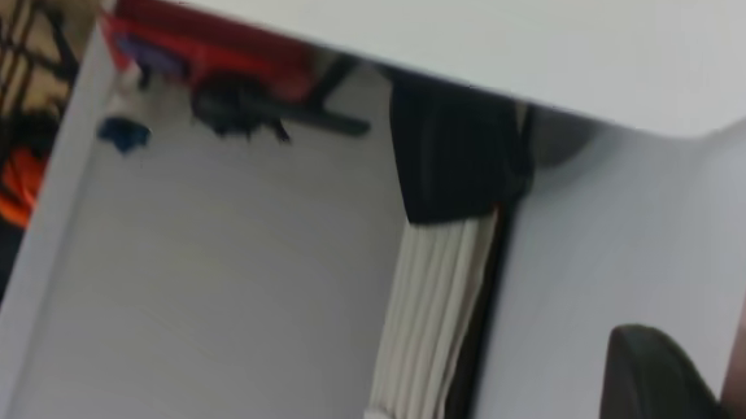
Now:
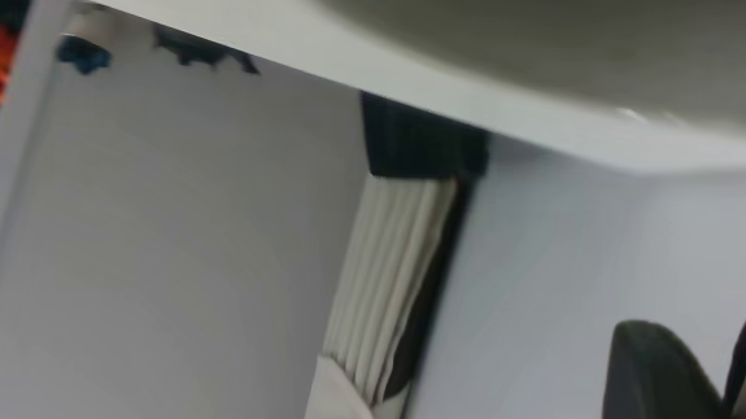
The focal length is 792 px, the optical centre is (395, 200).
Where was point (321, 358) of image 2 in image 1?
[368, 412]
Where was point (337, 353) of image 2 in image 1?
[386, 404]
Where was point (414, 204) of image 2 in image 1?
[454, 245]
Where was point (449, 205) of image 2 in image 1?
[489, 243]
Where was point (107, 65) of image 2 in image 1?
[146, 144]
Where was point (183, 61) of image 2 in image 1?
[220, 132]
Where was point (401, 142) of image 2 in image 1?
[439, 181]
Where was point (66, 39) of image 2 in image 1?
[107, 121]
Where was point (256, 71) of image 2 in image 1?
[288, 139]
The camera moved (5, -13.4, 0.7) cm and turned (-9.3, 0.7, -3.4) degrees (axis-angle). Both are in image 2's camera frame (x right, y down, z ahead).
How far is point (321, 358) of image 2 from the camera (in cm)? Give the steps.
Match in image 1: (368, 412)
Lens distortion: small
With the camera's turn undone = (368, 412) rotated by (9.3, -0.7, 3.4) degrees = (351, 277)
Parallax in y = 277 - 358 = -81 px
Pixels from centre = 277 - 200 = 77 px
Depth = (focal length * move down - pixels from centre * move ahead) / parallax = (792 * (-13.4) - 77 * 0.7) / (-81) = (-10612.8 - 53.9) / (-81) = -10666.7 / (-81) = 131.7 cm
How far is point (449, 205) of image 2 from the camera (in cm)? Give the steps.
Match in image 1: (489, 243)
Lens distortion: small
With the camera's turn undone = (489, 243) rotated by (9.3, -0.7, 3.4) degrees = (481, 119)
Parallax in y = 119 - 205 = -86 px
Pixels from centre = 119 - 200 = -81 px
Depth = (focal length * move down - pixels from centre * move ahead) / parallax = (792 * (-13.4) - (-81) * 0.7) / (-86) = (-10612.8 - (-56.7)) / (-86) = -10556.1 / (-86) = 122.7 cm
